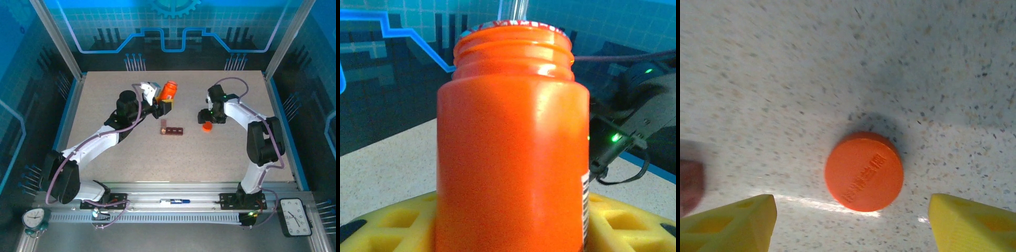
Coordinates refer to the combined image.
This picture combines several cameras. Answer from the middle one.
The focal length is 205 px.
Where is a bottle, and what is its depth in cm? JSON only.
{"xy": [513, 158], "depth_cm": 5.0}
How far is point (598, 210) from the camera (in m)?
0.066
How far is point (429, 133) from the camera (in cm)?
57.3
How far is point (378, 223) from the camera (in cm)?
6.1
